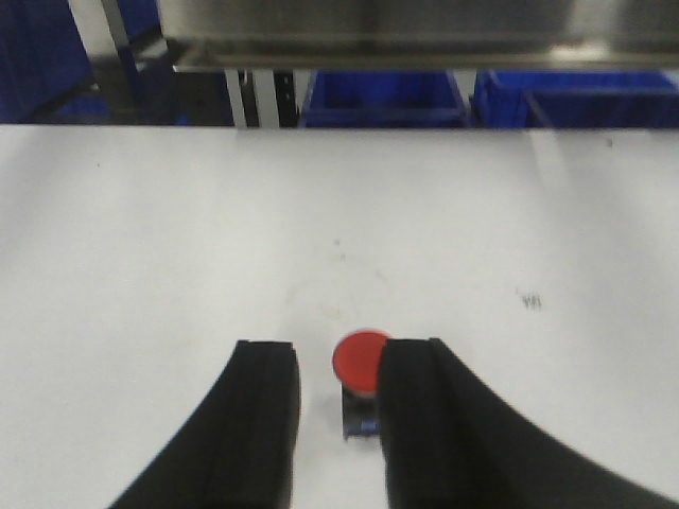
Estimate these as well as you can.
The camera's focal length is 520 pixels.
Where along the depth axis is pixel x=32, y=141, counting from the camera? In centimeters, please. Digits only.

54.8

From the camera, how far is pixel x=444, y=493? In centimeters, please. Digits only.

7.4

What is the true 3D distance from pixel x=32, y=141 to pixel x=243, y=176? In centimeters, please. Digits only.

23.6

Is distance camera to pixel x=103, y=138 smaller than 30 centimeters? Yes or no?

no

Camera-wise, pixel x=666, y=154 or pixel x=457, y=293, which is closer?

pixel x=457, y=293

